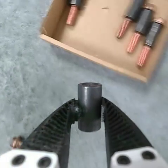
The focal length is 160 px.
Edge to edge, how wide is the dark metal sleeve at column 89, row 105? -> 1.8 centimeters wide.
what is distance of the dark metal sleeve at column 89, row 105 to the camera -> Estimated at 12.3 centimeters.
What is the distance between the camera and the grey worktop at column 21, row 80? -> I'd say 24.5 centimeters.
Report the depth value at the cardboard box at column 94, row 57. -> It's about 21.2 centimeters away.
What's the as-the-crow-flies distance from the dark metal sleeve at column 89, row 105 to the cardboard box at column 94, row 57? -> approx 10.2 centimeters
